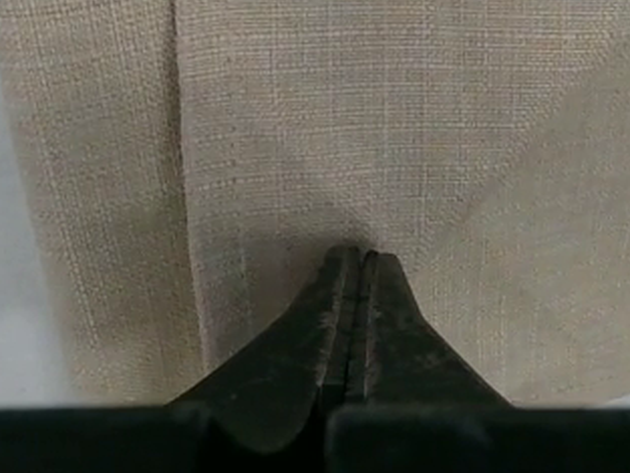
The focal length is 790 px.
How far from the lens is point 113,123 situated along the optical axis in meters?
0.14

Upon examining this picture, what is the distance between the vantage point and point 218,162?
15.0 cm

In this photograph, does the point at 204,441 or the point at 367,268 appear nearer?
the point at 204,441

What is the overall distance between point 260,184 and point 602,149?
7.8cm

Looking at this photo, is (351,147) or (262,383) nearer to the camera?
(262,383)

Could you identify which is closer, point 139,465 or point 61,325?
point 139,465

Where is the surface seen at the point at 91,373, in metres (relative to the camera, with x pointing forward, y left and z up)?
(0.171, 0.046, -0.028)

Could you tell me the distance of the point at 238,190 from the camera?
0.503 ft

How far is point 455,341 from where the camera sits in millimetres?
189

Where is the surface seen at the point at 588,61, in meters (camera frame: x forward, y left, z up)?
(0.160, -0.058, 0.037)

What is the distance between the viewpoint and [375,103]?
6.01 inches

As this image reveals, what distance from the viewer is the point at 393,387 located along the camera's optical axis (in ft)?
0.27

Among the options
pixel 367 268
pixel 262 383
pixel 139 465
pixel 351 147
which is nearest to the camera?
pixel 139 465

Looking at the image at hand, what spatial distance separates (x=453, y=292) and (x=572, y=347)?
43 mm

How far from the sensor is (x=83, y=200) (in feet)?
0.49

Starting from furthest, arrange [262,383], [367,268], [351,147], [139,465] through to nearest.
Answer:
[351,147] → [367,268] → [262,383] → [139,465]

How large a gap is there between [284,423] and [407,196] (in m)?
0.10

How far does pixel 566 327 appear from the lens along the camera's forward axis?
0.20 m

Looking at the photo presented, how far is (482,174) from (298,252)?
4.3 centimetres

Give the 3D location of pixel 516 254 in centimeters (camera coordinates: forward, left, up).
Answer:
(18.1, -4.7, -0.4)

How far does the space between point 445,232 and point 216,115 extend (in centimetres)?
5.8

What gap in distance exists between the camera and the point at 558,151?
0.557 feet

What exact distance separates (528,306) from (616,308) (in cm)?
2.7
